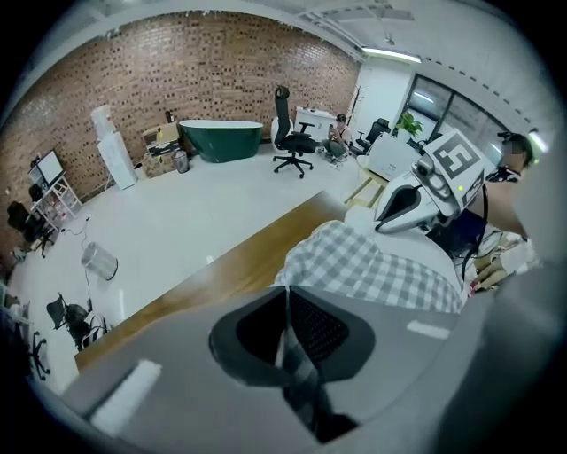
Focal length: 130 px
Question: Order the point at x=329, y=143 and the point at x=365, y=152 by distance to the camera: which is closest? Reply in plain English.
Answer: Looking at the point at x=329, y=143 and the point at x=365, y=152, what sits nearer the lens is the point at x=329, y=143.

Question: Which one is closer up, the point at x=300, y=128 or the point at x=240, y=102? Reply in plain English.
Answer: The nearer to the camera, of the point at x=300, y=128 and the point at x=240, y=102, is the point at x=240, y=102.

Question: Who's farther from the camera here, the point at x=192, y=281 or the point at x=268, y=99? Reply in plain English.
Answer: When the point at x=192, y=281 and the point at x=268, y=99 are compared by camera distance, the farther is the point at x=268, y=99.

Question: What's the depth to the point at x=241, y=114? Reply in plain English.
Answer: From where the picture was taken, the point at x=241, y=114 is about 198 cm away.

